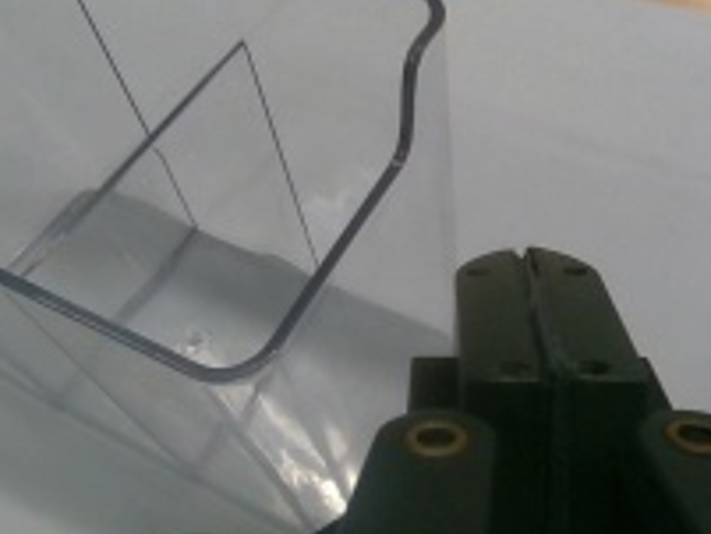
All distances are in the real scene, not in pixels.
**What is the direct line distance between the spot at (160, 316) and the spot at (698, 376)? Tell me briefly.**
Close to 138 mm.

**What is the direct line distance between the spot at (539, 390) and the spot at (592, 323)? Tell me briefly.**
Close to 14 mm.

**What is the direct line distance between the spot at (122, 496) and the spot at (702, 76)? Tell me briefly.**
Close to 203 mm.

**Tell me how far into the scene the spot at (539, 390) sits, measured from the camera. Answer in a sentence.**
The spot at (539, 390) sits about 78 mm away.

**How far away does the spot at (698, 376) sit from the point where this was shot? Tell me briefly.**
176 mm or so.

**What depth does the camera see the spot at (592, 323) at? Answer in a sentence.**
I'd estimate 87 mm.

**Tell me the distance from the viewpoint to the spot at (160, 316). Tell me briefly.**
210 mm from the camera.

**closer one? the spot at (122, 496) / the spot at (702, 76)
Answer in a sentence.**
It looks like the spot at (122, 496) is nearer.

